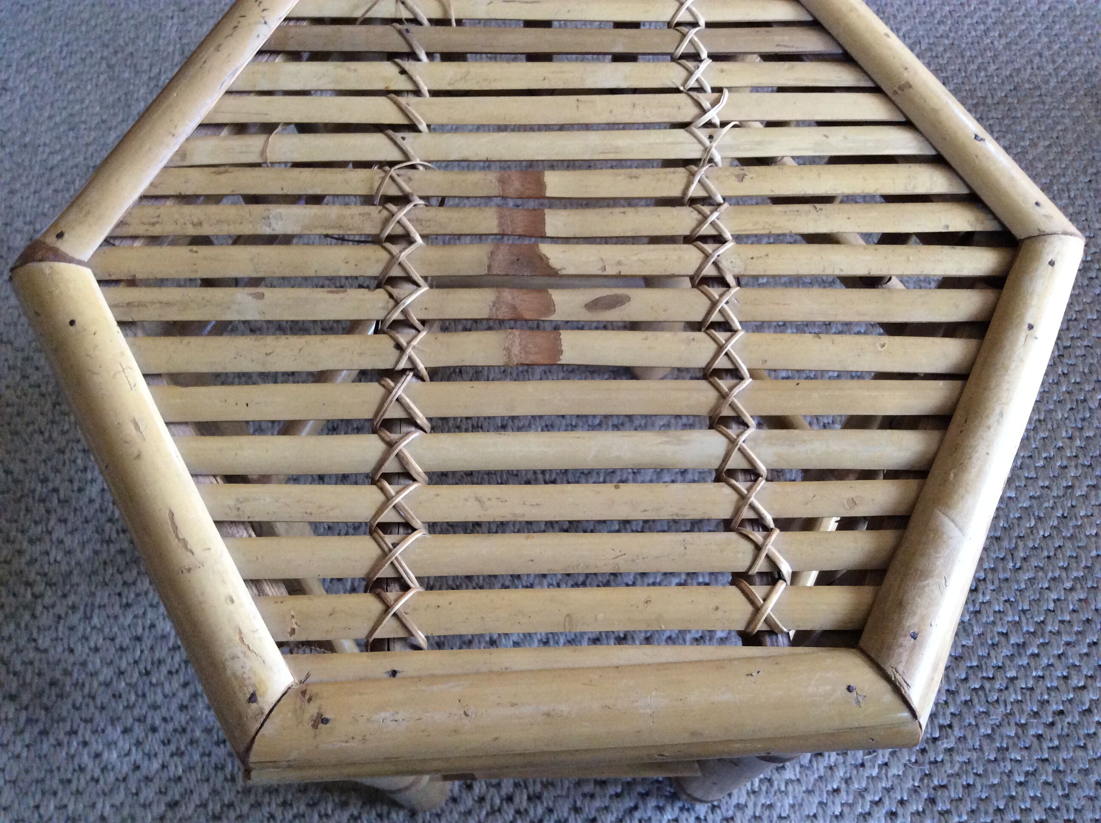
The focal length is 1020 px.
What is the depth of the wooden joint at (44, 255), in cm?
53.7
